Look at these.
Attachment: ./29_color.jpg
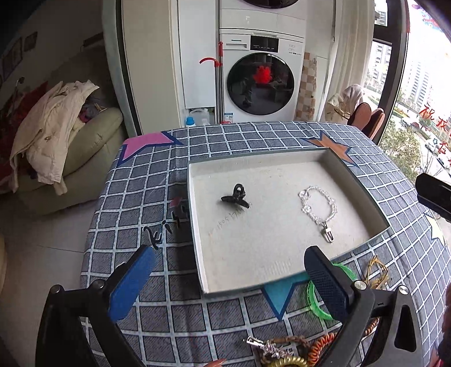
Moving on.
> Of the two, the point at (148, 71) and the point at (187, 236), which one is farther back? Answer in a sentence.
The point at (148, 71) is farther.
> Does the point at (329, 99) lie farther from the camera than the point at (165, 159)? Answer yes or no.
yes
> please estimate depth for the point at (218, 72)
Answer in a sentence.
I'd say 0.898m.
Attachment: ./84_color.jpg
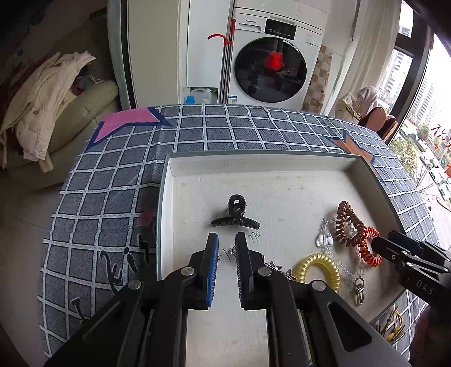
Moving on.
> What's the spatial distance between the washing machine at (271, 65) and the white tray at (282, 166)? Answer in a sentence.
My estimate is 1.048m.
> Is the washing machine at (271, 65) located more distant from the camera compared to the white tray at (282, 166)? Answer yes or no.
yes
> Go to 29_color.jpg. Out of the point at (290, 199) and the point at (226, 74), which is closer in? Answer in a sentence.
It looks like the point at (290, 199) is nearer.
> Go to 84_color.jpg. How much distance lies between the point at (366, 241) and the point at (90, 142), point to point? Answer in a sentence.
I get 0.442m.
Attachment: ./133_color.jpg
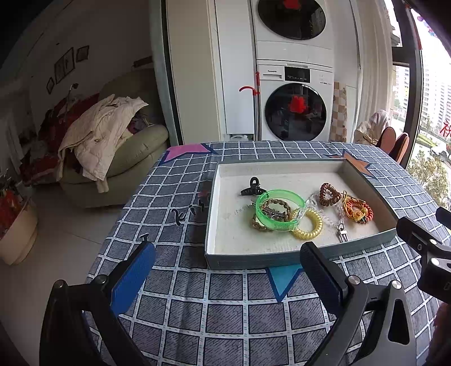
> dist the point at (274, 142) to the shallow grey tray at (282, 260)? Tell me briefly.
Just about 0.392m.
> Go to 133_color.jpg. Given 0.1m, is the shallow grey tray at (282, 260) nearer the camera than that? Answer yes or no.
no
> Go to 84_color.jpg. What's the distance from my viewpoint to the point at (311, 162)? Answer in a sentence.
That's 0.215m.
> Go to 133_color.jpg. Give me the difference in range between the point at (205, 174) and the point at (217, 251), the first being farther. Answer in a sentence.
I'd say 0.158m.
